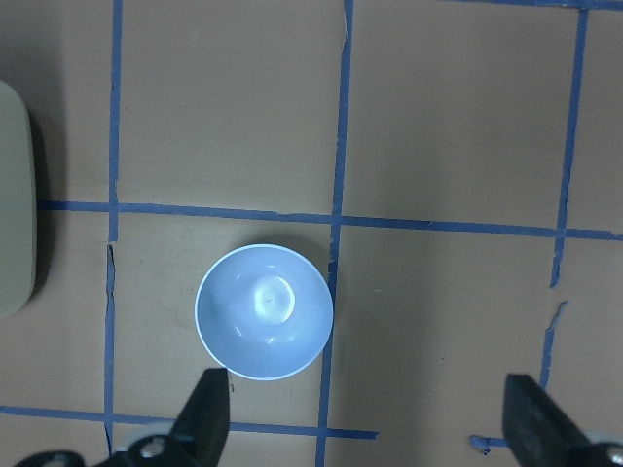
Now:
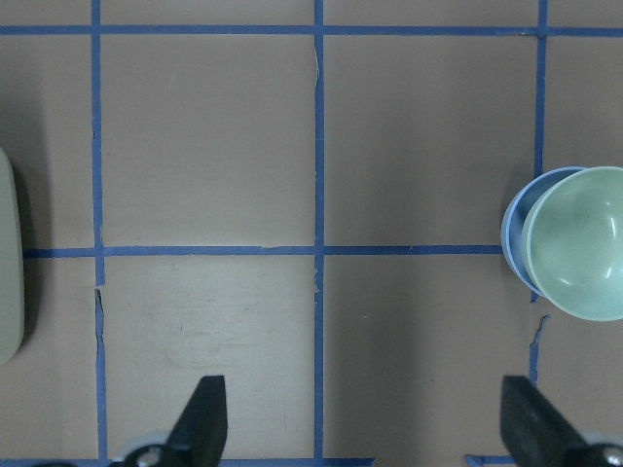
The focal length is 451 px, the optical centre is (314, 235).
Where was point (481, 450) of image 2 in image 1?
[487, 432]
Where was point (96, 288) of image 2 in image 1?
[109, 244]
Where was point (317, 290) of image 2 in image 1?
[332, 260]
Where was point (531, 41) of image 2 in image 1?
[571, 13]
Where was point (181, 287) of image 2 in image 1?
[194, 248]
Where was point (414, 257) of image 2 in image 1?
[432, 232]
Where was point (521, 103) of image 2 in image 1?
[557, 79]
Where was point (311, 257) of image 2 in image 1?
[328, 226]
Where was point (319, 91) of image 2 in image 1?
[347, 55]
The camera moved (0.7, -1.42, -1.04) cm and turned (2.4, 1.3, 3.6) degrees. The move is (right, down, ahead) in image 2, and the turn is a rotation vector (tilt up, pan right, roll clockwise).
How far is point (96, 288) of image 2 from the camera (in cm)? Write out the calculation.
In image 1: (109, 244)
Lens distortion: small
Corrected for the turn = (109, 244) rotated by (-2.4, -1.3, -3.6) degrees = (98, 276)
Parallax in y = 276 - 288 = -12 px
Pixels from centre = 276 - 235 = 41 px
Depth = (focal length * move down - pixels from centre * move ahead) / parallax = (451 * (-1.42) - 41 * (-1.04)) / (-12) = (-640.42 - (-42.64)) / (-12) = -597.78 / (-12) = 49.8 cm
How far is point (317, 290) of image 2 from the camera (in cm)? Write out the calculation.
In image 1: (332, 260)
Lens distortion: small
Corrected for the turn = (332, 260) rotated by (-2.4, -1.3, -3.6) degrees = (324, 278)
Parallax in y = 278 - 290 = -12 px
Pixels from centre = 278 - 235 = 43 px
Depth = (focal length * move down - pixels from centre * move ahead) / parallax = (451 * (-1.42) - 43 * (-1.04)) / (-12) = (-640.42 - (-44.72)) / (-12) = -595.7 / (-12) = 49.6 cm
